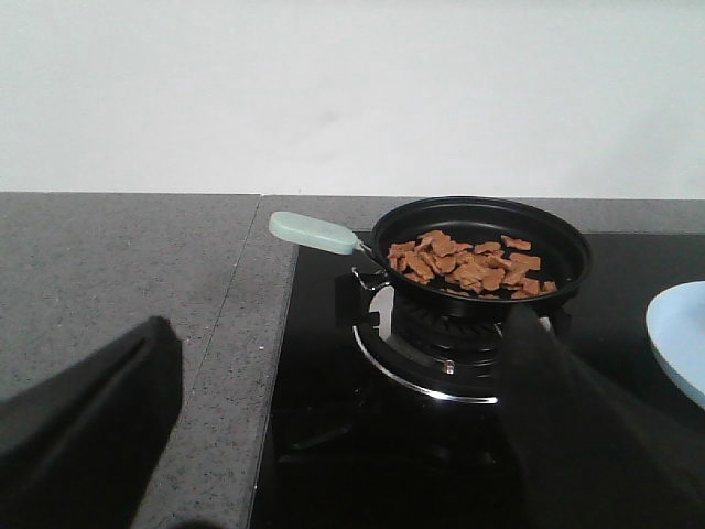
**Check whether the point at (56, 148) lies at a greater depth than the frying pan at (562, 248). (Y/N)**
Y

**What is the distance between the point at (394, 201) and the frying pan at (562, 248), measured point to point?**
Roughly 298 millimeters.

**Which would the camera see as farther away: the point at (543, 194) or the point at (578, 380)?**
The point at (543, 194).

